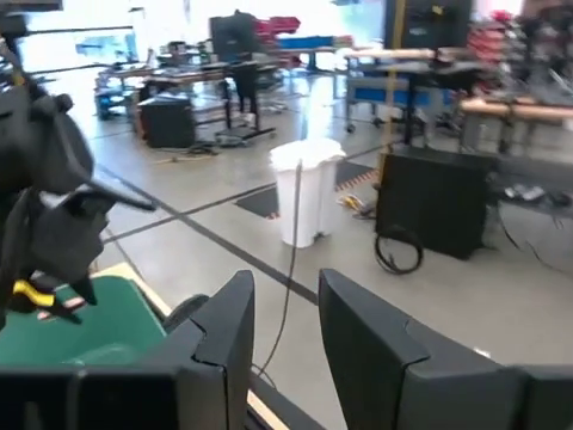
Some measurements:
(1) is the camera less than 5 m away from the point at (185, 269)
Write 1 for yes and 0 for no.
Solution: 1
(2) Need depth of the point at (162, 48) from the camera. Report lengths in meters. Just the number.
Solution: 4.88
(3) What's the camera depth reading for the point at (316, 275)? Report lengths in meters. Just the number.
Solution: 2.23
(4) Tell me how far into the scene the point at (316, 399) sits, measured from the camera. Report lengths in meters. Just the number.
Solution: 1.47
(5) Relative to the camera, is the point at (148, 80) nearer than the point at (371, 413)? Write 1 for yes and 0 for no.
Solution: 0
